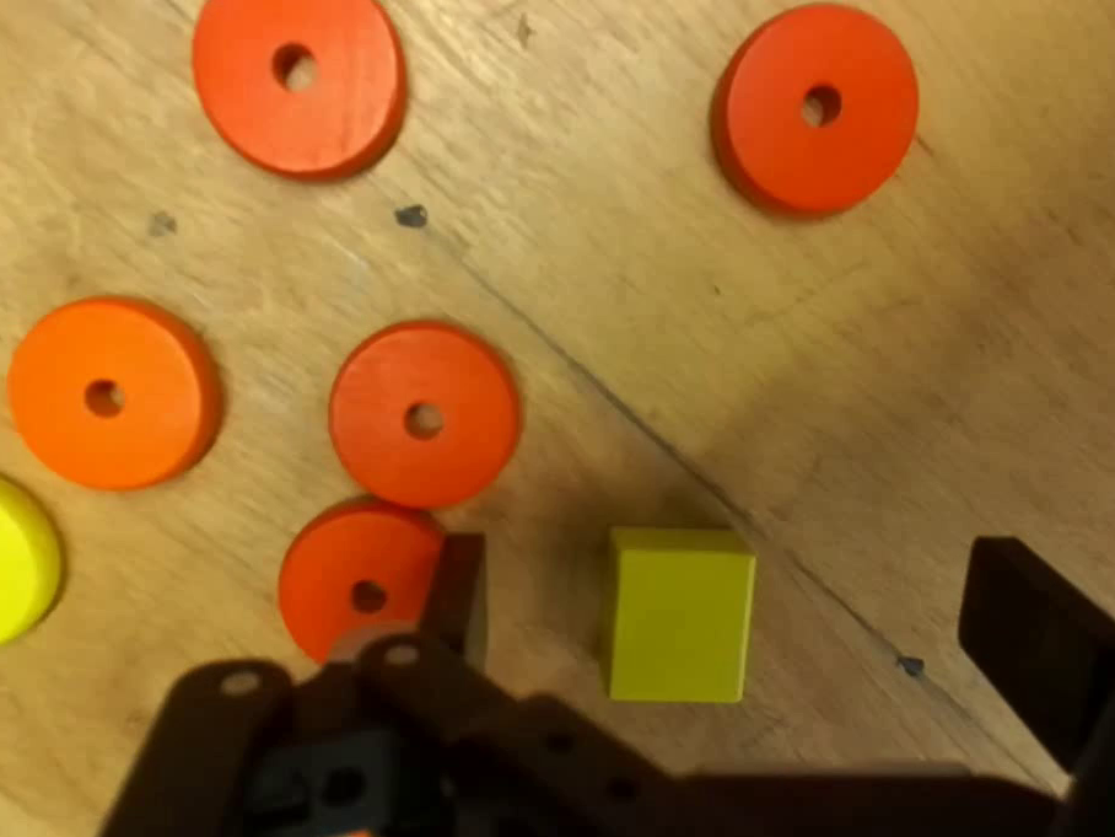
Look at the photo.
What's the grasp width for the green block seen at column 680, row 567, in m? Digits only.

0.027

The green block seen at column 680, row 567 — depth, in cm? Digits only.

17.4

